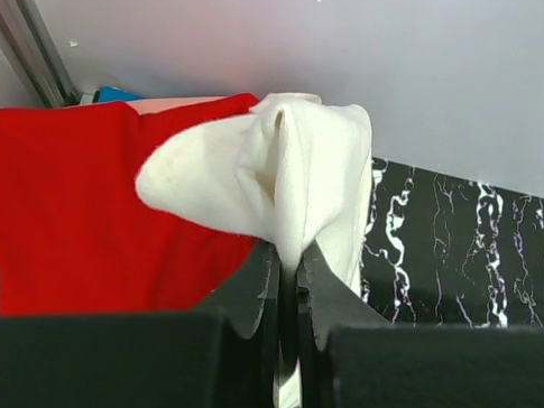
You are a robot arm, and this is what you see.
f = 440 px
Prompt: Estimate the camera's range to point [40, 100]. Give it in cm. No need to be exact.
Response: 47

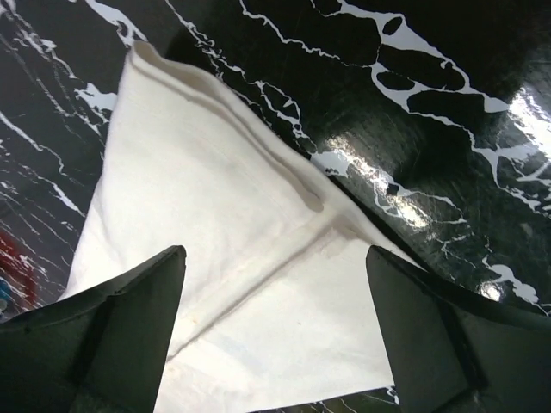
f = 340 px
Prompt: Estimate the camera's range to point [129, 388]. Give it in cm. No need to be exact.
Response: 9

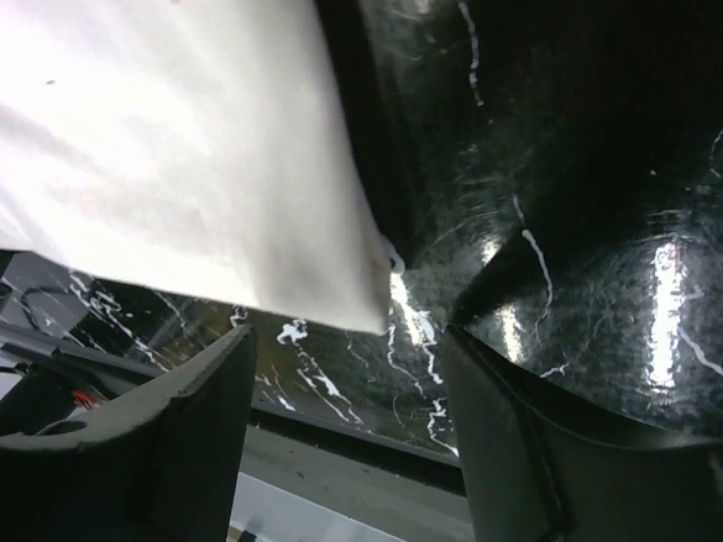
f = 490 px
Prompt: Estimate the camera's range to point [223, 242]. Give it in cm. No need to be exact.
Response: 15

